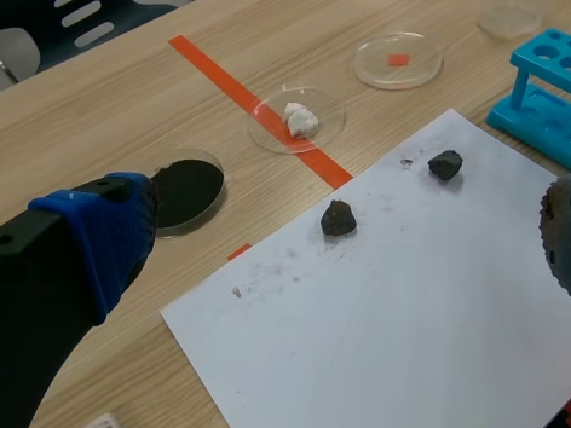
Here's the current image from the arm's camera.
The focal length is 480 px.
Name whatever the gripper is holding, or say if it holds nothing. Nothing
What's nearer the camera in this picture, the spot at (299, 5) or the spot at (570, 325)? the spot at (570, 325)
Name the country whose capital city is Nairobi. Nairobi is the capital of Kenya.
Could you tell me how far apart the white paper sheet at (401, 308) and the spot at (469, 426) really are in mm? around 80 mm
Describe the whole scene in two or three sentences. A light wood-grain table holds a white sheet of paper with two dark, rock-like lumps and some scattered crumbs on it. Around the paper are clear round dishes, one with white chunks and another with a black substance, along with a strip of orange tape and a teal rack. Dark gripper fingers, one with a blue band, reach in from the sides.
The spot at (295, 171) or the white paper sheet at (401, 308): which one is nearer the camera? the white paper sheet at (401, 308)
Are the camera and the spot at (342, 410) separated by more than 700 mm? nope
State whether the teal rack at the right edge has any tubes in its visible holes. The visible holes of the rack are empty.
